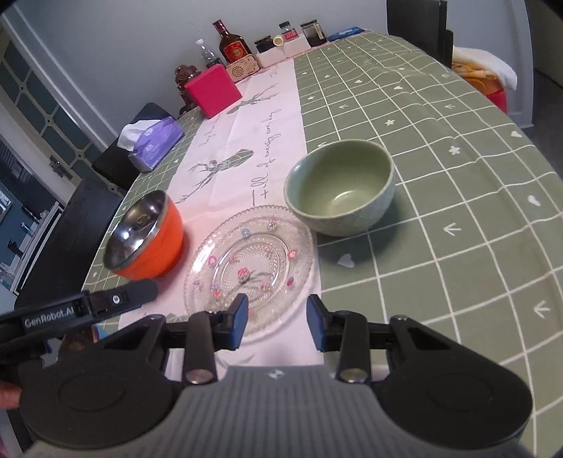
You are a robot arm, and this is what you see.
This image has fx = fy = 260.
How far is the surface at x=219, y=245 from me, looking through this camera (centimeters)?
about 30.7 centimeters

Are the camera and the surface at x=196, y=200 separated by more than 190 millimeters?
yep

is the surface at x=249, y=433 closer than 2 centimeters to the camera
nope

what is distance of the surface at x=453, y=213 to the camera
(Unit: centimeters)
about 19.5 centimeters

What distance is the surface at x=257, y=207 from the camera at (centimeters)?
about 30.2 centimeters

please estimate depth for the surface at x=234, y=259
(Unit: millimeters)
about 284 millimeters

